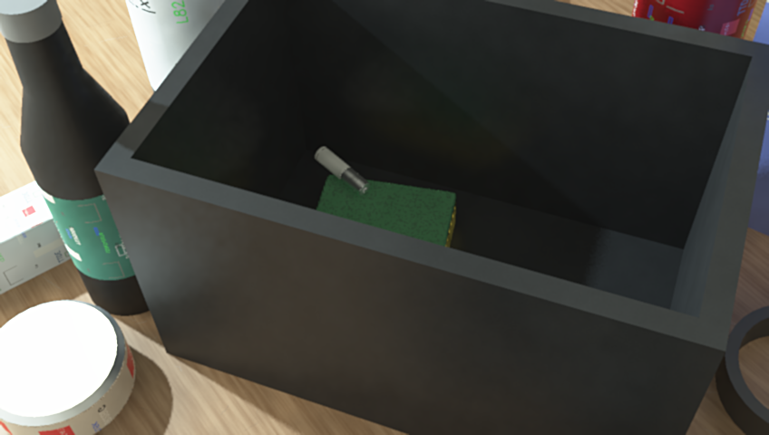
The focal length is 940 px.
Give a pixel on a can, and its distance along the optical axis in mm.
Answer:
(63, 370), 542 mm

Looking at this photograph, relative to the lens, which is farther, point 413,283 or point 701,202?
point 701,202

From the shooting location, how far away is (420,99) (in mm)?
610

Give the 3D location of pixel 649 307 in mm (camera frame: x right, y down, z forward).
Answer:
(112, 38, 397)

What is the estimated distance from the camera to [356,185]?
617 millimetres

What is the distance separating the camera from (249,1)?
54.1 cm

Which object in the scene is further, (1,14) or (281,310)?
(281,310)

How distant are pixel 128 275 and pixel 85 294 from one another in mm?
61

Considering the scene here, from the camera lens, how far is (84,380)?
0.537 m

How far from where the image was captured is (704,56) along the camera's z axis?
1.663 ft

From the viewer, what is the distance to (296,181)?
0.673m

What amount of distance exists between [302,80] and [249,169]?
3.05 inches

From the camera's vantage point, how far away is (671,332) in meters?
0.389

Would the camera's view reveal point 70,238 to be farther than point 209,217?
Yes

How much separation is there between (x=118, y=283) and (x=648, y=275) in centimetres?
33.7

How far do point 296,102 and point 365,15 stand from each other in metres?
0.101

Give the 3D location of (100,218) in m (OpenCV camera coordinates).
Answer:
(-0.161, 0.001, 0.532)

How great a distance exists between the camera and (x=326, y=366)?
522mm
